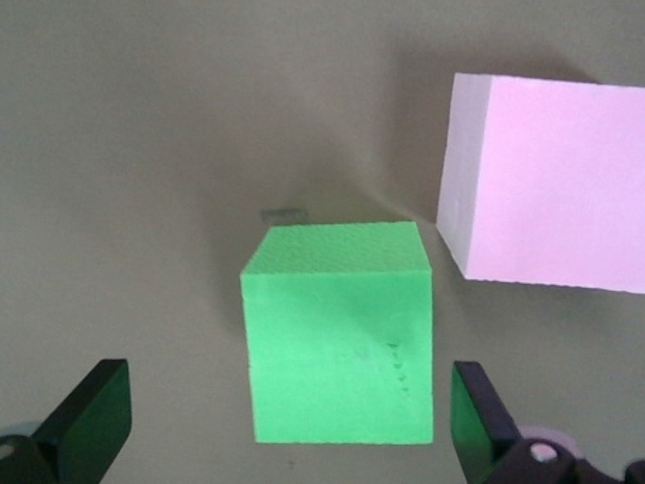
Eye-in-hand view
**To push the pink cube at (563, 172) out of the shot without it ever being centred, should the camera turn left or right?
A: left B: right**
A

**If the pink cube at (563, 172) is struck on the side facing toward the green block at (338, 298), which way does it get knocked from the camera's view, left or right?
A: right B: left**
A

